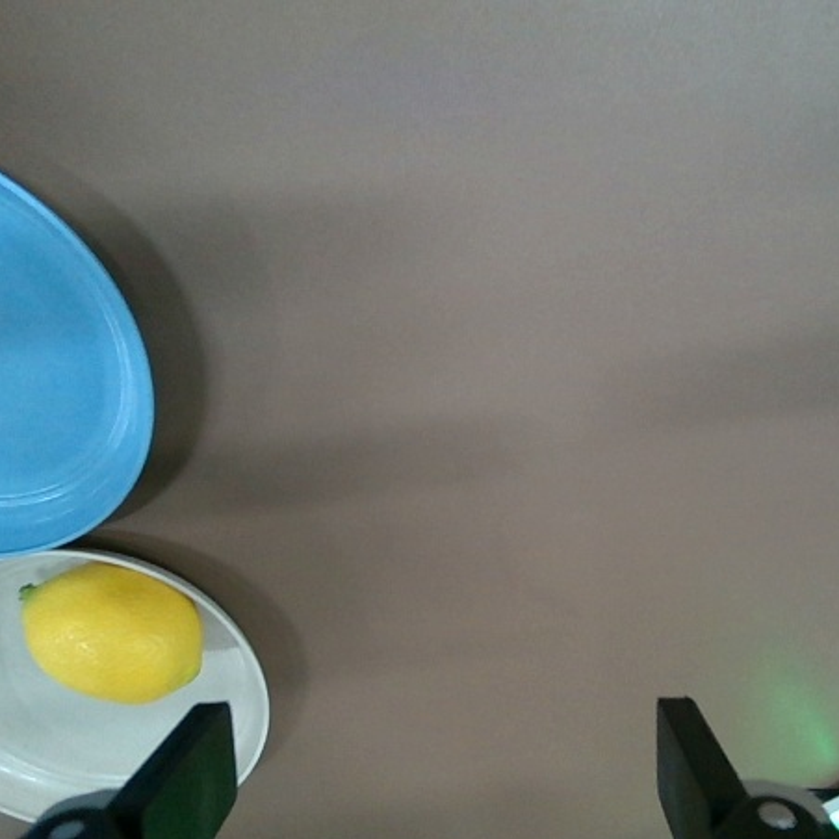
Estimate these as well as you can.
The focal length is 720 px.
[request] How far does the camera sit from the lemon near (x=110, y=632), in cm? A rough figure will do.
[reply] 34 centimeters
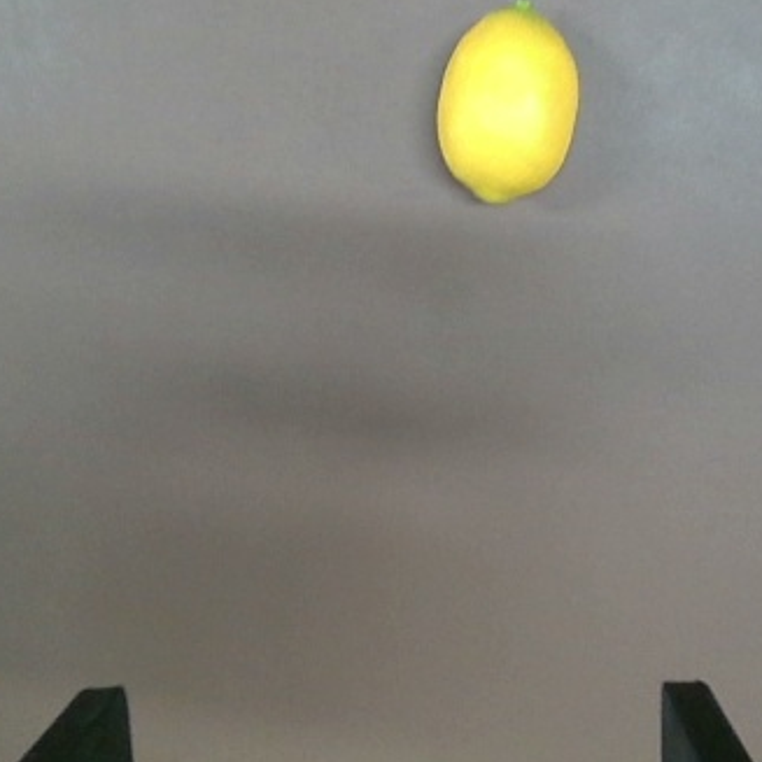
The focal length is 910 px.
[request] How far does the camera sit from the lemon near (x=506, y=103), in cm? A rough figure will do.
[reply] 39 centimeters
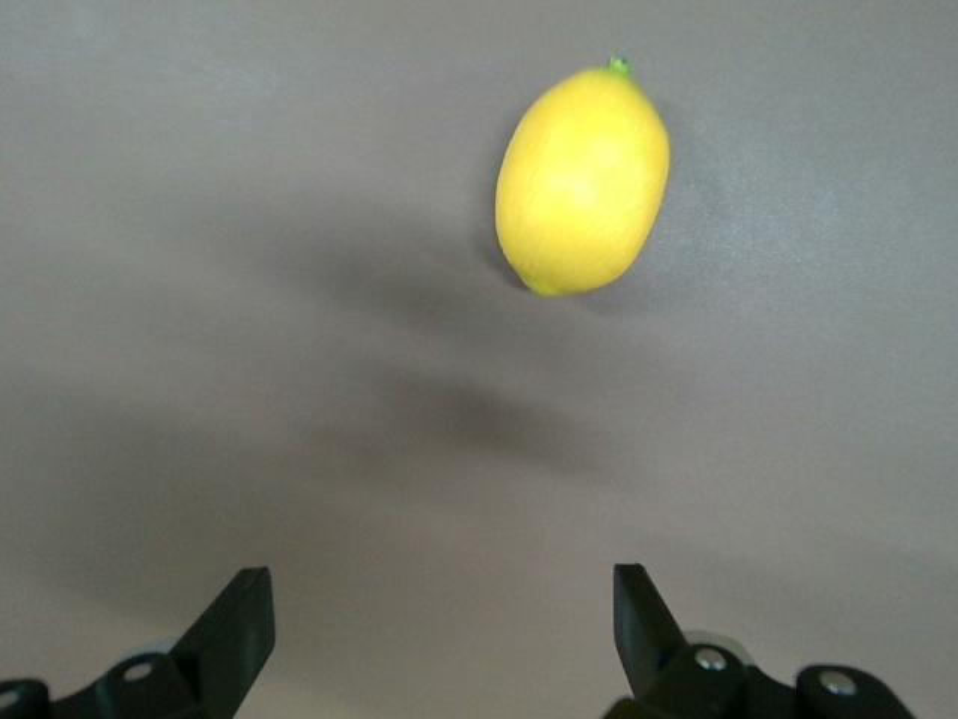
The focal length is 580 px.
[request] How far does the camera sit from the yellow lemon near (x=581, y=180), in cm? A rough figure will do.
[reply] 19 centimeters
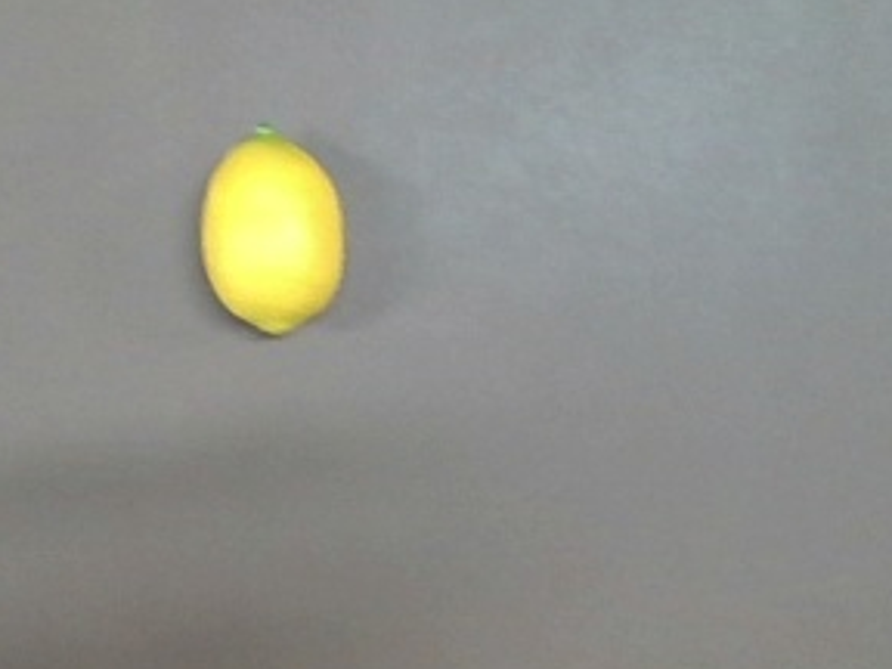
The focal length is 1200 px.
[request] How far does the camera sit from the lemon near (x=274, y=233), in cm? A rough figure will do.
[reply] 53 centimeters
